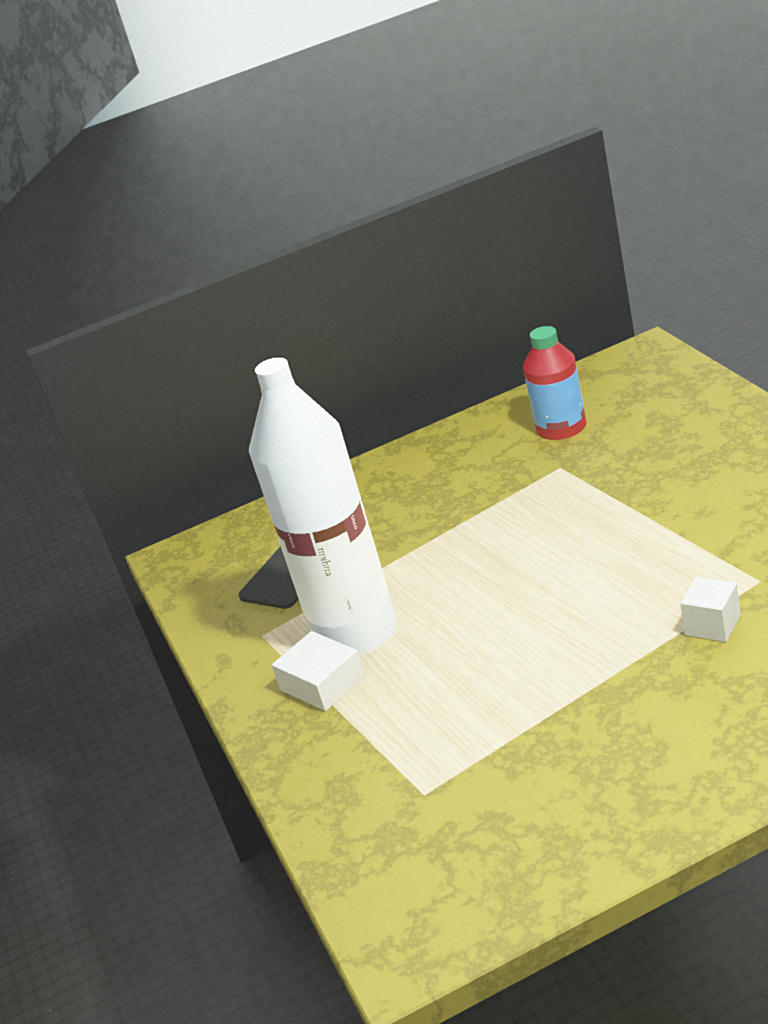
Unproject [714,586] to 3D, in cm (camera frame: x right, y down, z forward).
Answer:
(30.5, 6.9, 132.4)

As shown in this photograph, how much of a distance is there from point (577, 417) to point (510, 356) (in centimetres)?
24.4

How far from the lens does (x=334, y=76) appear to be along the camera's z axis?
5.268 m

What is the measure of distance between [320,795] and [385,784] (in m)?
0.060

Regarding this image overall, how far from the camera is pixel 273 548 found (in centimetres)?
162.7

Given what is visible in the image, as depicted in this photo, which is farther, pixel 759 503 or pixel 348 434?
pixel 348 434

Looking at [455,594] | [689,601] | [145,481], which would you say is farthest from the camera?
[145,481]

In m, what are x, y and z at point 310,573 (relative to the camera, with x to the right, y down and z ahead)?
(-0.071, 0.059, 1.376)

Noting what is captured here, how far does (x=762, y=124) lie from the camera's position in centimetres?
392.2

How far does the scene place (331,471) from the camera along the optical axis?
1.324m

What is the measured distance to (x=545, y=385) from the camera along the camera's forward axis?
5.365 ft

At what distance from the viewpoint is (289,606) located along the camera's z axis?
1.522 metres

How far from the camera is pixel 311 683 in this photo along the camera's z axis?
1357 mm

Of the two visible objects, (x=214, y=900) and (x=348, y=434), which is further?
(x=214, y=900)

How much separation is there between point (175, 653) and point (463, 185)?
0.676 metres

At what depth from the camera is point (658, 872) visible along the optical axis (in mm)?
1117

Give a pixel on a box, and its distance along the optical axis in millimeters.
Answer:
(318, 670), 1369 millimeters

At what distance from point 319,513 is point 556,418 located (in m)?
0.428
